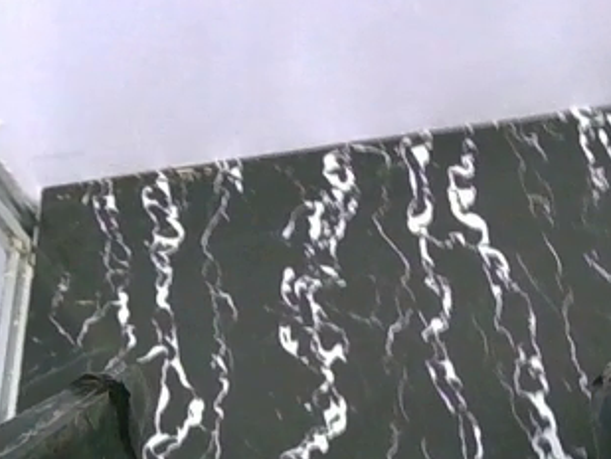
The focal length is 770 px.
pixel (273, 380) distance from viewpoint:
58.7 cm
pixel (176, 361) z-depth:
61.0 cm
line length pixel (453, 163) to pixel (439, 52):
10.1 cm
